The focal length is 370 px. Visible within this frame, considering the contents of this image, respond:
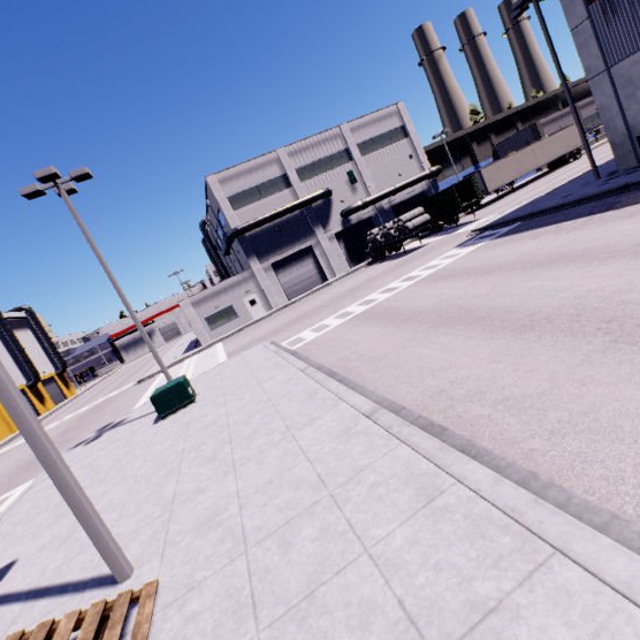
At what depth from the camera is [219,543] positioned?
205 inches

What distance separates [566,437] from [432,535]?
6.81ft

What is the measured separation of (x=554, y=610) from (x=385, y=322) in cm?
1090

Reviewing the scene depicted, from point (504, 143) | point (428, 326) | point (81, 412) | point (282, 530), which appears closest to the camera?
point (282, 530)

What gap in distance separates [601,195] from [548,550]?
1851cm

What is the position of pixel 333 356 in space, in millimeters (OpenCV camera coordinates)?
(458, 1185, 12379)

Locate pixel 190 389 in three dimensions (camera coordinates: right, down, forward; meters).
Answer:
(-5.07, 2.70, 14.67)

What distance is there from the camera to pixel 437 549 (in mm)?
3493

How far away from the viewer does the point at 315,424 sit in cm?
735

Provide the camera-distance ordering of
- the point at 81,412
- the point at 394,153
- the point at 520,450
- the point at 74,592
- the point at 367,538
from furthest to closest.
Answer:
the point at 394,153
the point at 81,412
the point at 74,592
the point at 520,450
the point at 367,538

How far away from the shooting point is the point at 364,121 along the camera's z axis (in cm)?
4157

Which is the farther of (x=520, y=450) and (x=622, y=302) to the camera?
(x=622, y=302)

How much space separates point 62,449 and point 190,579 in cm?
1966

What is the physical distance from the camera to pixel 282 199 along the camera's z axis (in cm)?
3924

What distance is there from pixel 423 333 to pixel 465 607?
25.6ft

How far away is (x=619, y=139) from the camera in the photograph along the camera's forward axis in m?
18.2

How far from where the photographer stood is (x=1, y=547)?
9313mm

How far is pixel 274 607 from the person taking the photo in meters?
3.78

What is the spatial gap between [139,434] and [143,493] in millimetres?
6141

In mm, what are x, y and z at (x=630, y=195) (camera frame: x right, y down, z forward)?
(12185, -4929, 14070)

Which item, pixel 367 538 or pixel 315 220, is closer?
pixel 367 538

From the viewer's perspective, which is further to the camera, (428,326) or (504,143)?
(504,143)

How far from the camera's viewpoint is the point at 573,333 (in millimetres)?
6472
